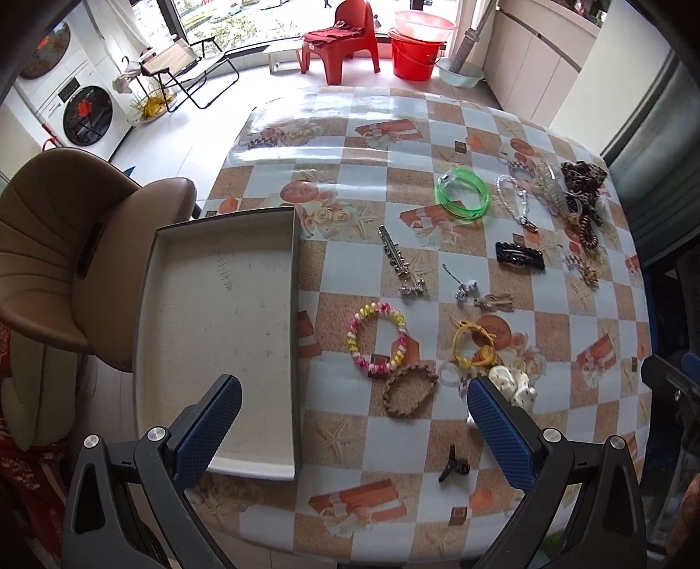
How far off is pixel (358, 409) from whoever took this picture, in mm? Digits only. 263
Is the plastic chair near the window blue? No, it isn't.
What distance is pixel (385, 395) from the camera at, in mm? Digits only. 260
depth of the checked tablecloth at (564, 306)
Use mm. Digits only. 285
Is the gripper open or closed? It is open.
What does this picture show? An open gripper is over a table with a checked cloth, where bracelets, hair clips and other small accessories are spread out beside an empty shallow box.
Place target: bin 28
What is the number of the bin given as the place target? Bin 28
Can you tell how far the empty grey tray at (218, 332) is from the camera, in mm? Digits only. 284
